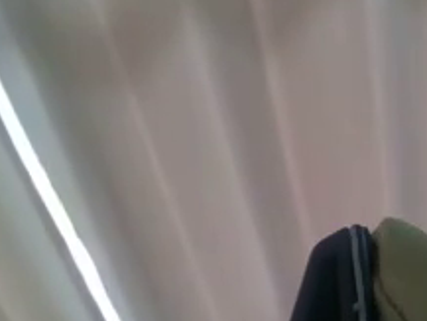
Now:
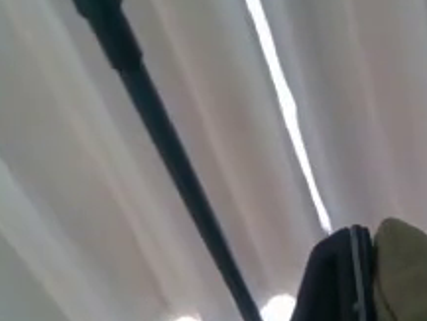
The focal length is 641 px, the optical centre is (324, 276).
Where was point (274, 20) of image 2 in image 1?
[99, 255]
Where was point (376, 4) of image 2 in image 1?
[209, 233]
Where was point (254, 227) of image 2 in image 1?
out of view
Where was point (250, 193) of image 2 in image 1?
out of view
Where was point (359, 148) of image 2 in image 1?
out of view
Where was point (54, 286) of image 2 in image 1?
out of view
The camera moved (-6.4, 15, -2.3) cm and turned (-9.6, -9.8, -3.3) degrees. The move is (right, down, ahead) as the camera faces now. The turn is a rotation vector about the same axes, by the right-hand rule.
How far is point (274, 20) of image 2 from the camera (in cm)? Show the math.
Match in image 1: (99, 255)
Lens distortion: small
Corrected for the turn = (99, 255) rotated by (9.6, 9.8, 3.3) degrees = (218, 139)
Shift in y = 139 - 20 = 119 px
Pixels from centre = 139 - 276 = -137 px
Depth = (focal length * move down - pixels from centre * move ahead) / shift = (641 * 15 - (-137) * (-2.3)) / 119 = (9615 - 315.1) / 119 = 9299.9 / 119 = 78.2 cm
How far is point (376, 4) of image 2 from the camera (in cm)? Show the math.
Match in image 1: (209, 233)
Lens distortion: small
Corrected for the turn = (209, 233) rotated by (9.6, 9.8, 3.3) degrees = (324, 121)
Shift in y = 121 - 4 = 117 px
Pixels from centre = 121 - 276 = -155 px
Depth = (focal length * move down - pixels from centre * move ahead) / shift = (641 * 15 - (-155) * (-2.3)) / 117 = (9615 - 356.5) / 117 = 9258.5 / 117 = 79.1 cm
